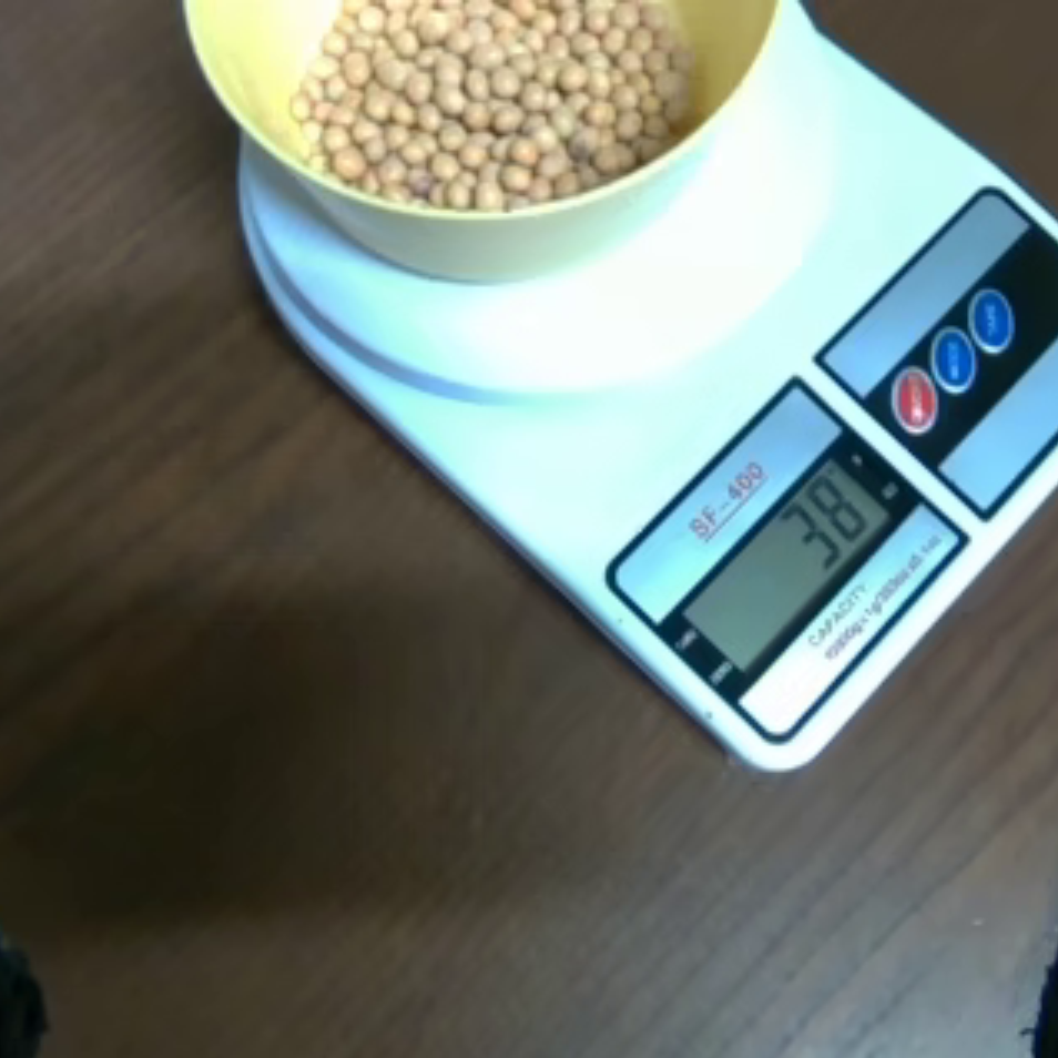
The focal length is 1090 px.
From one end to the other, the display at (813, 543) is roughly 5.2 cm.
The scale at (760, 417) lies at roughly 25.2 cm from the camera.
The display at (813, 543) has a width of 2.0 cm.
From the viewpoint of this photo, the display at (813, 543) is 24.6 cm away.
